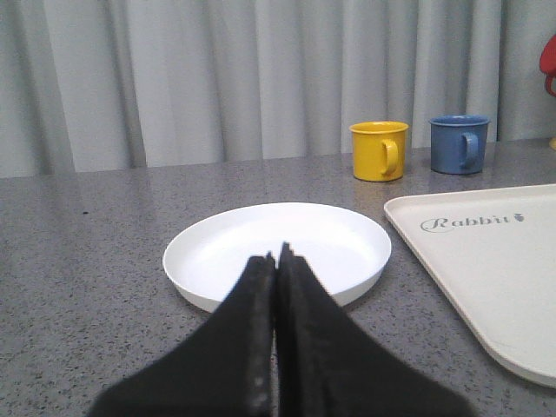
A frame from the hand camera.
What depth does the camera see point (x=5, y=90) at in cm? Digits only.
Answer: 66.8
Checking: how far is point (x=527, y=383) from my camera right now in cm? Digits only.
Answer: 21.9
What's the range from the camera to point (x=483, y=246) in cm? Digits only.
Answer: 35.9
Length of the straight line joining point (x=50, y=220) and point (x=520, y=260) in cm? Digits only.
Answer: 49.5
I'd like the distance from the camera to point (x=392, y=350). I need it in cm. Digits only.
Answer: 25.0
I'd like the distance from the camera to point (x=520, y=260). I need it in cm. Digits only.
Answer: 33.3
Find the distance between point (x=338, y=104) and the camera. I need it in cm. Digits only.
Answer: 71.3
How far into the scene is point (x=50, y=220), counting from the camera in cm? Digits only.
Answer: 51.5
